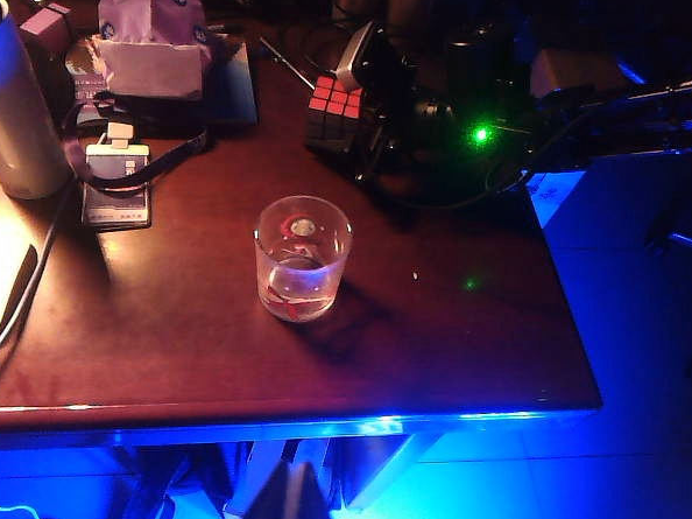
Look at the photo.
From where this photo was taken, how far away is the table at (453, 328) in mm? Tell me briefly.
That's 509 mm.

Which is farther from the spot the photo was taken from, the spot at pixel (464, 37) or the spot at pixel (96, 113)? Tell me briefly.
It's the spot at pixel (96, 113).

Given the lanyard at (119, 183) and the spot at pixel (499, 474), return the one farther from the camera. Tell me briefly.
Farther: the spot at pixel (499, 474)

